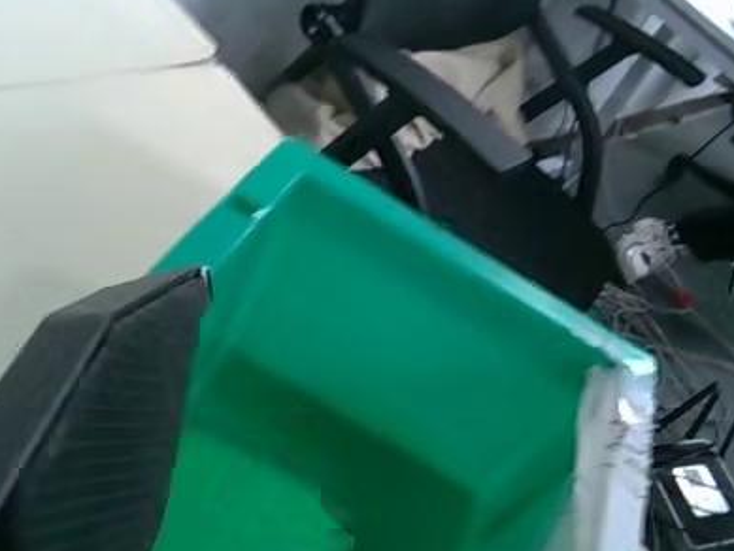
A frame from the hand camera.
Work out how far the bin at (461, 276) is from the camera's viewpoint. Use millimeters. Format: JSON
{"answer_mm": 250}
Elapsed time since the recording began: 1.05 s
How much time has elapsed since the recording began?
1.05 seconds
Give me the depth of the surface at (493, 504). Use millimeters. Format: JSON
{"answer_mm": 285}
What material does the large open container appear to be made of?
Plastic
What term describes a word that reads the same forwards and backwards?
A palindrome
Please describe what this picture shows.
A dark gripper finger extends over an open green bin beside a pale tabletop, with a black office chair and assorted cables in the background.
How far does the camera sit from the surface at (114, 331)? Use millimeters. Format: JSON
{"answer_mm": 75}
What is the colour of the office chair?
Black
